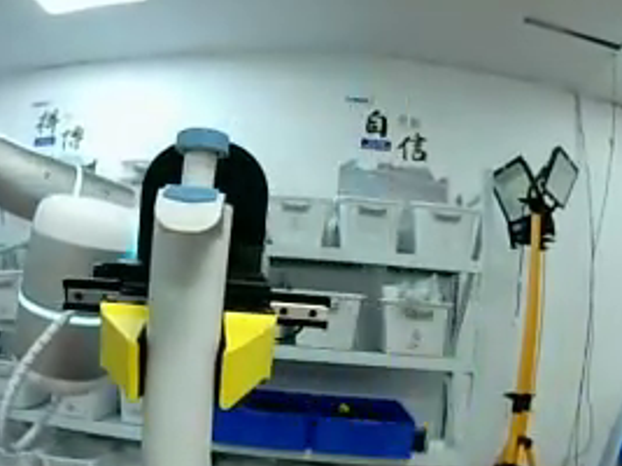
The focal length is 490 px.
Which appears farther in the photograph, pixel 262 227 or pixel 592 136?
pixel 592 136

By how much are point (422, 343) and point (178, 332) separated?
1.938m

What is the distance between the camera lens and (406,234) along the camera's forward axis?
7.104 ft

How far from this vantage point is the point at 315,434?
1.833 metres

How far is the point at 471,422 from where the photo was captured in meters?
2.353

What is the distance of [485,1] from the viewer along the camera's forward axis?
2113 millimetres

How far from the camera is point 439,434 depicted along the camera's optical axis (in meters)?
2.388

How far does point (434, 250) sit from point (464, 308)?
394mm

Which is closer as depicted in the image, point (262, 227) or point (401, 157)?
point (262, 227)

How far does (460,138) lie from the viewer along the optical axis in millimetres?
2682

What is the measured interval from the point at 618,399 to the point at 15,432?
136.61 inches

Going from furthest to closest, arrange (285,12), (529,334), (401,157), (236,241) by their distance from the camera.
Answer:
(401,157) > (285,12) > (529,334) > (236,241)

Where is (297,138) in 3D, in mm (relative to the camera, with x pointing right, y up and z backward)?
(-72, 522, -2674)

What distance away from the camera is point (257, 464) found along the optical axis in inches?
80.77

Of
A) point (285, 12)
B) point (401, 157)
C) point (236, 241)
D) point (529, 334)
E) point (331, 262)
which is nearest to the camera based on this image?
point (236, 241)

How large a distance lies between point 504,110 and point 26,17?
2780 millimetres

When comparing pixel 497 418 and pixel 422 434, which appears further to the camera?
pixel 497 418

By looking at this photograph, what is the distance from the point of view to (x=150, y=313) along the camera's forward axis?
0.136m

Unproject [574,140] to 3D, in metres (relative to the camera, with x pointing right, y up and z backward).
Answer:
(1.603, 0.633, -2.695)

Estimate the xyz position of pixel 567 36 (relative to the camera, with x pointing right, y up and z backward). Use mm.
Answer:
(1341, 1108, -2219)

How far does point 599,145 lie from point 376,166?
1.477 metres

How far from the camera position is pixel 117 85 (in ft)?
9.127

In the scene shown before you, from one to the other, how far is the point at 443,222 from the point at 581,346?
4.061 ft
